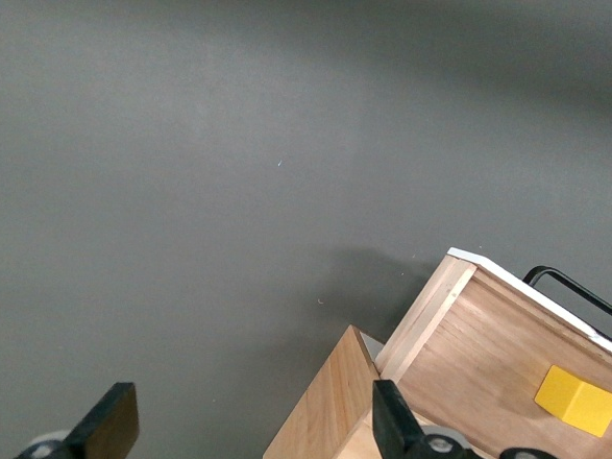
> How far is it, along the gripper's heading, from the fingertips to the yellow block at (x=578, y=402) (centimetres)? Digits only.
25.3
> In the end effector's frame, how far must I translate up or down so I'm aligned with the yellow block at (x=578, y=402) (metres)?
down: 0.117
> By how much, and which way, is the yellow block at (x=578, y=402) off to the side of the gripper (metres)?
right: 0.325
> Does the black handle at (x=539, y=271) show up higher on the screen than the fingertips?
Yes.
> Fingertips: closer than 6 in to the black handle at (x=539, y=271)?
No.
